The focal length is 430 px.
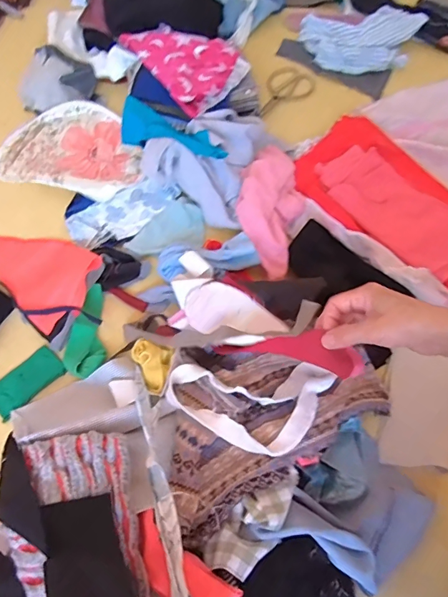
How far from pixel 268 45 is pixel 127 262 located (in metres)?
0.587

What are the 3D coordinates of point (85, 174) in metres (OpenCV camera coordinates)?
(-0.239, -0.215, 0.749)

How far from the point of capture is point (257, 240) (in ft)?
2.162

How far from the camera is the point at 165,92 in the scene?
0.723m

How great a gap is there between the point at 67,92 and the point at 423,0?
0.726 metres

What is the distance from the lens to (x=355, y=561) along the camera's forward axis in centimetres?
44.6

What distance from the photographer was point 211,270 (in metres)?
0.616

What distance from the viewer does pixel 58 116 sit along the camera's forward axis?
810 mm

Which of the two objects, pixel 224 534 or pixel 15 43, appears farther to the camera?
pixel 15 43

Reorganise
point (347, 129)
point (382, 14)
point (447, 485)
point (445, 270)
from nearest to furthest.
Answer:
1. point (447, 485)
2. point (445, 270)
3. point (347, 129)
4. point (382, 14)

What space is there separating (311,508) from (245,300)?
26.0 centimetres

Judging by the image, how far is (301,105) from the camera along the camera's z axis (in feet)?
2.757

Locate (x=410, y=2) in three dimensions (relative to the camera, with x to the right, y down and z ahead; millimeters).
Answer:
(395, -628, 915)

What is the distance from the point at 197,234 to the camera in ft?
2.291

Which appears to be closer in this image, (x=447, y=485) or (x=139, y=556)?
(x=139, y=556)

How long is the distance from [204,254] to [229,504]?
34.3cm

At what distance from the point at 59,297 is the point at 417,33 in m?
0.836

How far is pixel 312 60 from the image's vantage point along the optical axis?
0.865m

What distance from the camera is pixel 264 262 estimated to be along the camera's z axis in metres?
0.654

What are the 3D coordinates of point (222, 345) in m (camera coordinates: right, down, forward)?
(-0.002, 0.058, 0.533)

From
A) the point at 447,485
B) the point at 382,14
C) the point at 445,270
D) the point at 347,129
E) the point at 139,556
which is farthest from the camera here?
the point at 382,14

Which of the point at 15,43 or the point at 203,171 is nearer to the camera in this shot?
the point at 203,171

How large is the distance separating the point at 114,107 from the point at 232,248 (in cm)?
40.2
